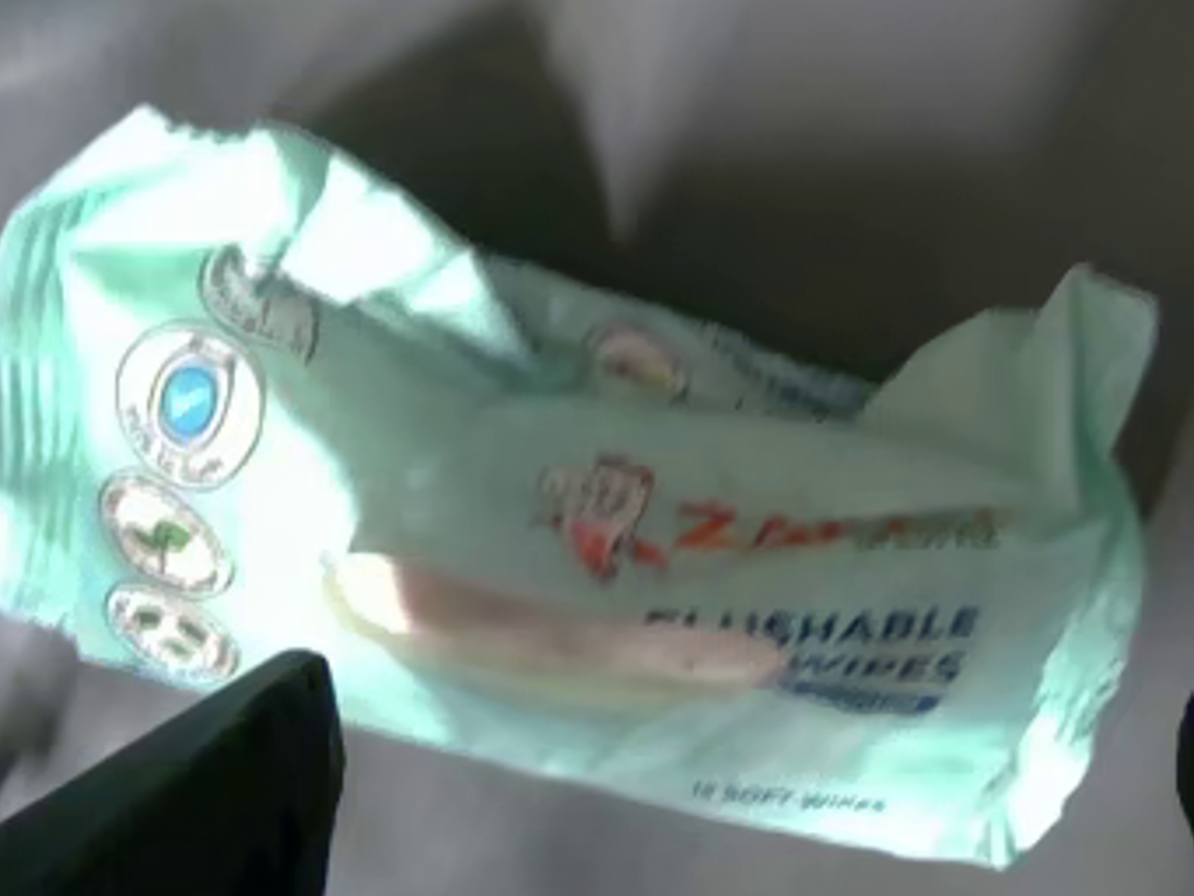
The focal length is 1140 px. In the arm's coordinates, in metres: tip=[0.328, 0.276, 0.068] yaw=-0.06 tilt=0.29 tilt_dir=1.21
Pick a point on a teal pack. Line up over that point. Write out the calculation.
Teal pack: pixel (716, 579)
Where the gripper would land: (739, 658)
Gap right in the image ≈ -0.001 m
Gap up in the image ≈ 0.007 m
Image right, in the arm's axes = (cos(yaw), sin(yaw)) = (cos(-0.06), sin(-0.06)) = (0.998, -0.060)
Image up, in the arm's axes = (-sin(yaw), cos(yaw)) = (0.060, 0.998)
Move = gap right × image right + gap up × image up = -0.001 × (0.998, -0.060) + 0.007 × (0.060, 0.998) = (-0.001, 0.007) m
Goal = tip + move = (0.328, 0.276) + (-0.001, 0.007) = (0.327, 0.283) m
Length of the move = √((-0.001)² + 0.007²) = 0.007 m
Lined up to begin with (within 0.02 m)? 0.007 < 0.02, so yes
